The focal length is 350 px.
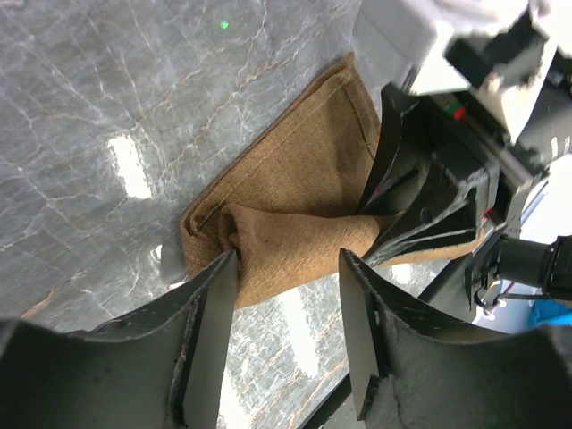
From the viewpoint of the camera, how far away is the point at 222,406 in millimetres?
208

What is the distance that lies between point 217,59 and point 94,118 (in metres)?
0.065

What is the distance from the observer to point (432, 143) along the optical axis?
0.627ft

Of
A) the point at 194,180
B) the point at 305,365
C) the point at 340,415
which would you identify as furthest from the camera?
the point at 340,415

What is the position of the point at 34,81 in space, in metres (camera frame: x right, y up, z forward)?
(-0.091, 0.048, 0.123)

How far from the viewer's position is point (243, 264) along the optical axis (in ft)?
0.553

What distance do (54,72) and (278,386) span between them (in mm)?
218

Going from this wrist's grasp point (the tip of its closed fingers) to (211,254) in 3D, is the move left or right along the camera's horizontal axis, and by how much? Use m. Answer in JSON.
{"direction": "left", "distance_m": 0.039}

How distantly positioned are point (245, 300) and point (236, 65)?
118 millimetres

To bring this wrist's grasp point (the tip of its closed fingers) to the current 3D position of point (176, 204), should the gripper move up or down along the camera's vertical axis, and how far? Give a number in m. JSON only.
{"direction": "up", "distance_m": 0.024}

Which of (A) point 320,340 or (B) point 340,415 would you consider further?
(B) point 340,415

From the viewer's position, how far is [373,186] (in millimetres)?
218

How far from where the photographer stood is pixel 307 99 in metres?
0.213

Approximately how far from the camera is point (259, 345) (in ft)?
0.725

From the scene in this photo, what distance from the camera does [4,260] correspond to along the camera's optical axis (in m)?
0.126

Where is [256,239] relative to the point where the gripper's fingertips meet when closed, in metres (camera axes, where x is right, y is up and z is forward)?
(-0.015, 0.007, 0.028)

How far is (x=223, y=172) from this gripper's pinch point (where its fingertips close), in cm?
6.2

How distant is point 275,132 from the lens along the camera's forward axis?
20.1 centimetres

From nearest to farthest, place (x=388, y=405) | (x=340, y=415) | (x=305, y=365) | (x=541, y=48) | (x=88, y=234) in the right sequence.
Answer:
(x=388, y=405) → (x=541, y=48) → (x=88, y=234) → (x=305, y=365) → (x=340, y=415)

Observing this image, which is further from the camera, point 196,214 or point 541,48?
point 196,214

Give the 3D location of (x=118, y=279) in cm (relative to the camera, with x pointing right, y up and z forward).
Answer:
(-7.6, -2.8, 15.4)

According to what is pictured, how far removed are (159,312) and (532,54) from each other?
0.126 meters

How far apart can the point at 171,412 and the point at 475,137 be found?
148 millimetres

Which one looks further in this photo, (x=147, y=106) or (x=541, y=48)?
(x=147, y=106)

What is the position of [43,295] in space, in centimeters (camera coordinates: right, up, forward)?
(-9.7, -3.1, 13.5)

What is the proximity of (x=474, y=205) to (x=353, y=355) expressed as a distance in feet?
0.324

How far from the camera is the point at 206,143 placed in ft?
0.566
